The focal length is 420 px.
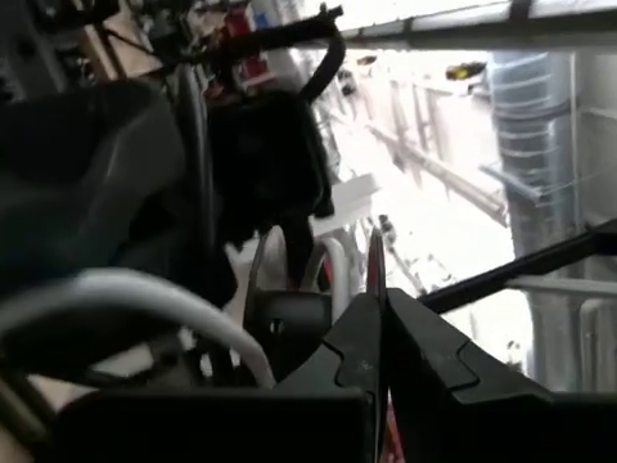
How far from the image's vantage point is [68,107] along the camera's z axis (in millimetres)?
108

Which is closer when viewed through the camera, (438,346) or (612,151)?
(438,346)

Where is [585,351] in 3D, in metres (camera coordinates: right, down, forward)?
(1.815, 0.788, 2.576)

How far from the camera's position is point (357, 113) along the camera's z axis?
5568mm

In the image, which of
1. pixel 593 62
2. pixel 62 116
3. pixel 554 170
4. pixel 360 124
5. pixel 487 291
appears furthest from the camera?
pixel 360 124

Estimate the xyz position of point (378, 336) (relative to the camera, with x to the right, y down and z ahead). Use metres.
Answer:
(0.013, 0.020, 0.077)

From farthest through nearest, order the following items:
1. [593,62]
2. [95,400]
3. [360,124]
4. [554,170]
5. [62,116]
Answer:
1. [360,124]
2. [554,170]
3. [593,62]
4. [62,116]
5. [95,400]

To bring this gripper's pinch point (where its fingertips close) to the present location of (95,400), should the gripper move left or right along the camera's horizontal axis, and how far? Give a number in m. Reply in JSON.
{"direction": "left", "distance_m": 0.036}

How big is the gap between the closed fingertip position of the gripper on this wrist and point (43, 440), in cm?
79.0

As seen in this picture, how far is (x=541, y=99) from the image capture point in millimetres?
2401

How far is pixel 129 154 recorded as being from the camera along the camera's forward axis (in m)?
0.110

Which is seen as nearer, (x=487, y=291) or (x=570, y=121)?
(x=487, y=291)

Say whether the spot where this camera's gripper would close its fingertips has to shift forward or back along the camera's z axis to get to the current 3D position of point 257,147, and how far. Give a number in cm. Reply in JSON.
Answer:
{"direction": "forward", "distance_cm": 5.4}

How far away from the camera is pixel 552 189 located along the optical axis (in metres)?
2.619

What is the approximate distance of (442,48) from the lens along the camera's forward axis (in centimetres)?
246.4

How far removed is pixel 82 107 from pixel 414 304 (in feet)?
0.313

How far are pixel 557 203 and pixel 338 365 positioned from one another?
3079mm

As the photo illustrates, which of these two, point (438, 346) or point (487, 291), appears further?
point (487, 291)

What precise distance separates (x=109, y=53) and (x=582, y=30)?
185.7cm

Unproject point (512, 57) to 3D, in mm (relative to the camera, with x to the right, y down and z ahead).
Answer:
(1209, -1034, 2380)

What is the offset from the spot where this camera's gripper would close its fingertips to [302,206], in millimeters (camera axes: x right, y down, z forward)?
(-20, -30, 60)

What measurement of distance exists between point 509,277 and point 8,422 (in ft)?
2.678

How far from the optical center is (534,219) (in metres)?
2.802

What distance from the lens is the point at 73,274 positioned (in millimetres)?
90

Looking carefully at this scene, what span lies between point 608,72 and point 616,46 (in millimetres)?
1237

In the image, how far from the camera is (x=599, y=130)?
239.4 cm

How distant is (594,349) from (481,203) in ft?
5.311
